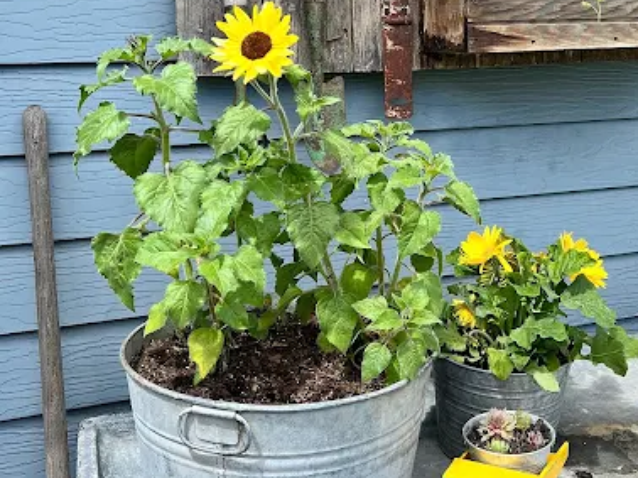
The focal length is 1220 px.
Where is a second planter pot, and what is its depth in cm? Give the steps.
Pixel: (486, 396)
Edges: (436, 404), (564, 391)
Apparent size = sqrt((564 - 436)^2 + (404 - 391)^2) = 129 px
Actual size ≈ 19.1 cm
Distance from the camera = focal length * actual size / apparent size = 1220 * 19.1 / 129 = 180.6 cm
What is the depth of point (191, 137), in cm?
199.6
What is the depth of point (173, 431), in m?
1.50
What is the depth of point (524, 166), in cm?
226.9
